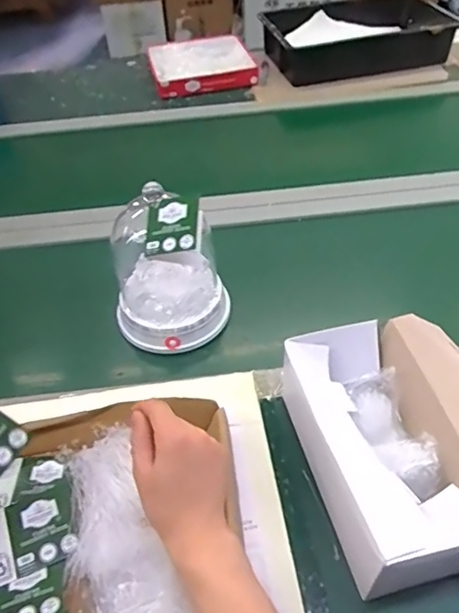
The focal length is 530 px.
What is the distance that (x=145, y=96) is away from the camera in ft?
4.24

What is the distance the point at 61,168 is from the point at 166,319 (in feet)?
2.12

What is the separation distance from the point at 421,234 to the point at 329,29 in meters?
0.70

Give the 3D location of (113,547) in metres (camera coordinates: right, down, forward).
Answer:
(-0.107, 0.222, 0.490)

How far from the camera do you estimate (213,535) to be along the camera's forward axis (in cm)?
43.2

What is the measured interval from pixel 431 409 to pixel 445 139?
3.316 feet

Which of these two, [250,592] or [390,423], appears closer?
[250,592]

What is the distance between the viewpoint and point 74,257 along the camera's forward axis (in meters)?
0.88

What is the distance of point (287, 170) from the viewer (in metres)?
1.36

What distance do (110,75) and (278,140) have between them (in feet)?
1.49

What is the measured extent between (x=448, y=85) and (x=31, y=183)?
3.211 feet

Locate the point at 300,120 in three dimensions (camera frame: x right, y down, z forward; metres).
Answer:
(0.168, -0.439, 1.250)

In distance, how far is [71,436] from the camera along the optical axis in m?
0.58

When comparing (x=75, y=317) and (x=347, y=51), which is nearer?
(x=75, y=317)

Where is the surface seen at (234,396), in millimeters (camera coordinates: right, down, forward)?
(6, 107, 632)

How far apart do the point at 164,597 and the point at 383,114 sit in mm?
1161

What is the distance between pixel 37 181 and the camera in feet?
3.83

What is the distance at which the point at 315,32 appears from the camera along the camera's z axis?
4.499 ft

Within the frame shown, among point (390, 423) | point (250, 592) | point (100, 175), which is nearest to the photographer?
point (250, 592)

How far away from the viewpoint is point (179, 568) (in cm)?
43.5

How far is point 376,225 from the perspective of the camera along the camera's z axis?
98.5 cm

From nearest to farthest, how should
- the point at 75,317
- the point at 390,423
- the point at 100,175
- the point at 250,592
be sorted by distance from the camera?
the point at 250,592
the point at 390,423
the point at 75,317
the point at 100,175

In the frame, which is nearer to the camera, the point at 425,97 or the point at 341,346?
the point at 341,346
